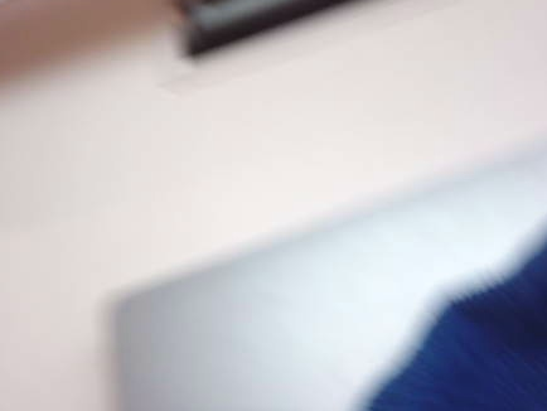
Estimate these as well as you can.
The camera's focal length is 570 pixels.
The depth at the point at (x=158, y=189) is 281 mm.
Weighing the point at (x=448, y=226) against the point at (x=441, y=102) for camera distance, the nearer is the point at (x=448, y=226).
The point at (x=294, y=344) appears at a camera distance of 198 mm.
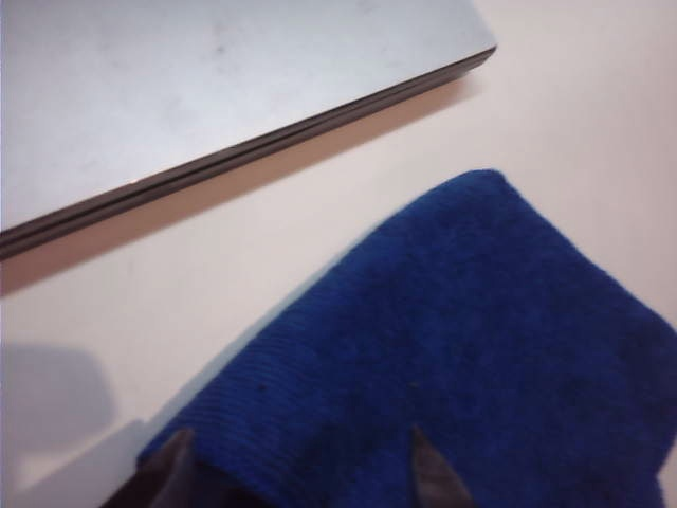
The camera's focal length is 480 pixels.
The depth at the point at (x=613, y=126) is 256 mm.
Weighing the point at (x=455, y=108) against the point at (x=51, y=303) for camera distance, the nearer is the point at (x=51, y=303).
The point at (x=560, y=321) appears at a camera distance of 186 mm.
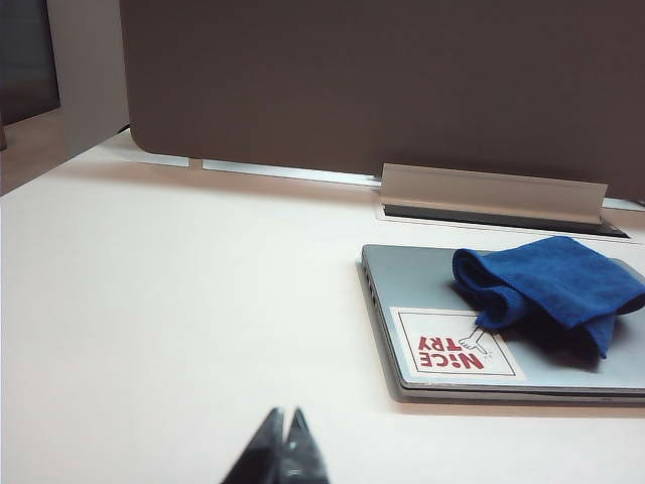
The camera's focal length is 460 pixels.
The depth at the point at (x=231, y=324) is 405 mm.
Weighing the point at (x=310, y=386) against the point at (x=457, y=44) for camera distance, the nearer is the point at (x=310, y=386).
The point at (x=503, y=169) appears at a camera distance of 766 mm.
